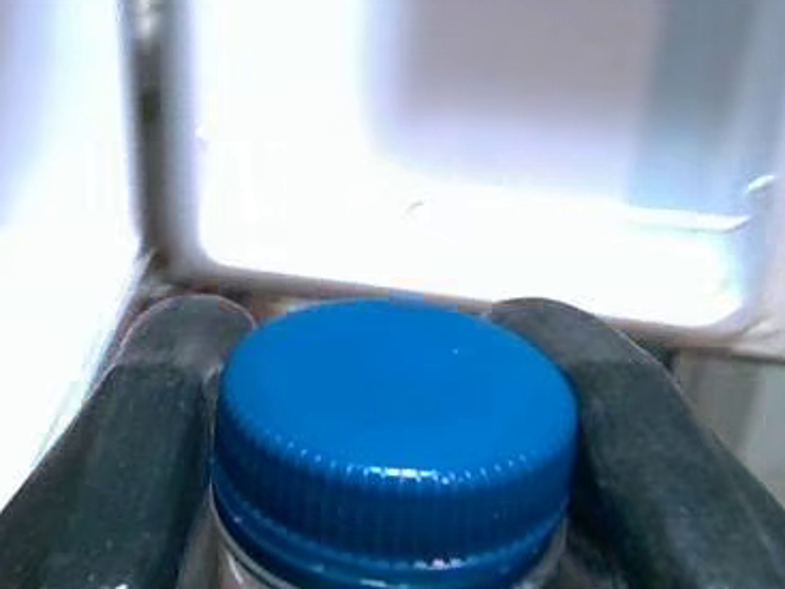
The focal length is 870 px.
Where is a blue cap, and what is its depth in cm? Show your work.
Position in the image: (398, 435)
Edge pixels: (217, 435), (570, 476)
Span in pixels = √((570 - 217)² + (476 - 435)²) = 355 px
Actual span ≈ 2.7 cm
Depth = focal length · actual span / span in pixels = 870 · 2.7 / 355 = 6.6 cm
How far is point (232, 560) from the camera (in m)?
0.07
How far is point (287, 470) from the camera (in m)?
0.06
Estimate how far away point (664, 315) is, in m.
0.48
